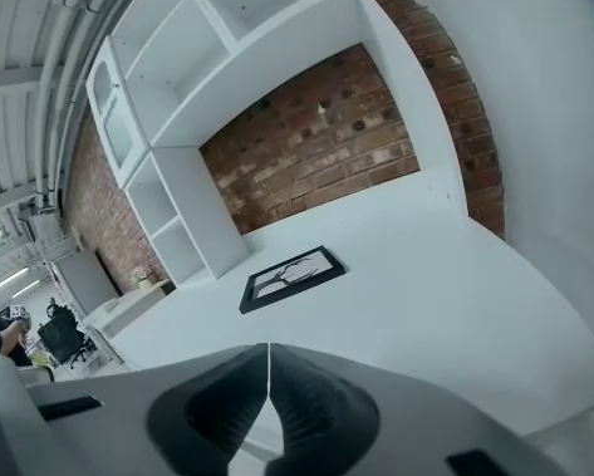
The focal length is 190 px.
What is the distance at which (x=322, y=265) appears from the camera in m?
0.372

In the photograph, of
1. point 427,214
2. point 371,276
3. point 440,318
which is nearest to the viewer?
point 440,318

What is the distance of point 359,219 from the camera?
0.595 meters

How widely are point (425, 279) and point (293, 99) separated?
2.287 ft

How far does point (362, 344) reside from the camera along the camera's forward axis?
0.179 m

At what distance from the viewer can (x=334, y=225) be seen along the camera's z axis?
2.092ft

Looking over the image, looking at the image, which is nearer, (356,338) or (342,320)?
(356,338)

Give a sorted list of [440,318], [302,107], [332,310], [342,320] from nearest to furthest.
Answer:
[440,318], [342,320], [332,310], [302,107]

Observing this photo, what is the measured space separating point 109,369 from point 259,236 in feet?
9.370

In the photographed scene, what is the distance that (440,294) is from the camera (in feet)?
0.635

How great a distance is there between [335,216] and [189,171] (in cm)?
55.3

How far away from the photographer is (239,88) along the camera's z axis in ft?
1.513

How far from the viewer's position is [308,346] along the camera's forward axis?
0.667ft

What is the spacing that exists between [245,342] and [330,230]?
1.441 ft

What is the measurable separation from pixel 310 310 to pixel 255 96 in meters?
0.659

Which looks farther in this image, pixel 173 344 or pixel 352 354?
pixel 173 344

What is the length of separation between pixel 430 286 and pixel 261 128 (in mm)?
740

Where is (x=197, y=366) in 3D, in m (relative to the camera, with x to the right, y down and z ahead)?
(-0.045, 0.059, 0.069)

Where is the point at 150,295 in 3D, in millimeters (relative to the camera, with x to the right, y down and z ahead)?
(-1005, 390, 1037)

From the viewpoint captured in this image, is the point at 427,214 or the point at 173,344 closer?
the point at 173,344

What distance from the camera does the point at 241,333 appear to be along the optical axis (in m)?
0.271

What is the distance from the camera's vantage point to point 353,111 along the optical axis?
58.1cm

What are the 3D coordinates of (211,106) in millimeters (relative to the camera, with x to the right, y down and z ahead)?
(-243, -403, 476)
